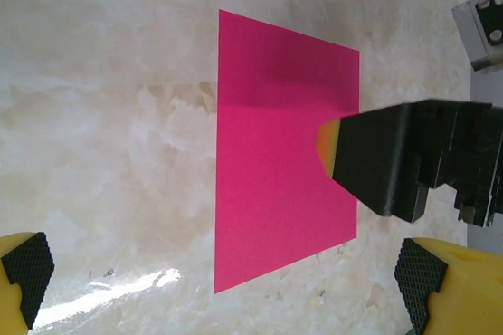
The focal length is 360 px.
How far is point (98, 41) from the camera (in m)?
0.183
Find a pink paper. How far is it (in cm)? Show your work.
Pixel: (288, 81)
Edge pixels: (285, 265), (289, 31)
Apparent size = sqrt((289 - 285)**2 + (265 - 31)**2) = 234 px
Real size ~ 18.8 cm
Distance = focal length * real size / apparent size = 360 * 18.8 / 234 = 28.9 cm
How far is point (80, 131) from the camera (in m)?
0.178
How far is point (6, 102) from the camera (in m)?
0.156
